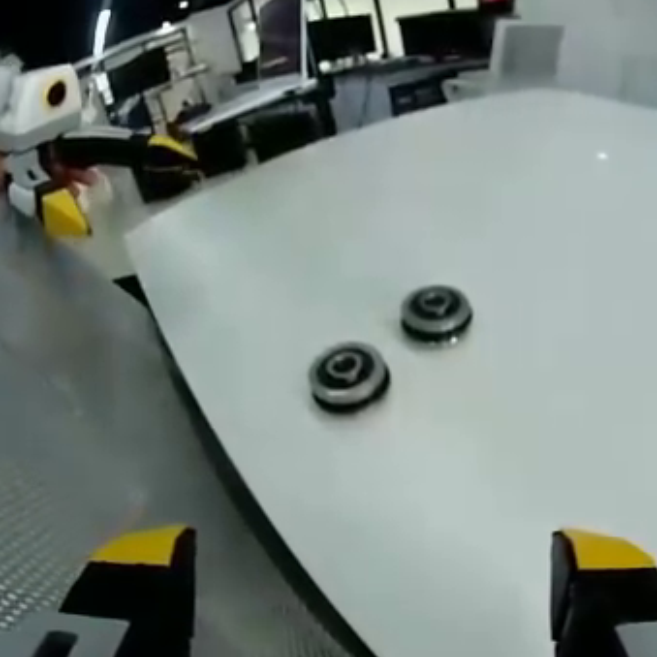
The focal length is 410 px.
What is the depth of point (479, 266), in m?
0.31
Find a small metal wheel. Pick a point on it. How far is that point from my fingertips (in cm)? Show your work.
Where the fingertips would meet: pixel (386, 517), depth ≈ 12.5 cm
Small metal wheel: pixel (349, 376), depth ≈ 21.3 cm
Ahead = object depth − fingertip depth = 21.3 − 12.5 = 8.8 cm
Right of the fingertips ≈ -1.7 cm
Down from the fingertips ≈ -3.8 cm
Total distance = √(ahead² + right² + down²) = √(8.8² + (-1.7)² + (-3.8)²) = 9.7 cm
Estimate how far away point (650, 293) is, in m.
0.25
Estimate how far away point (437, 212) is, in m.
0.39
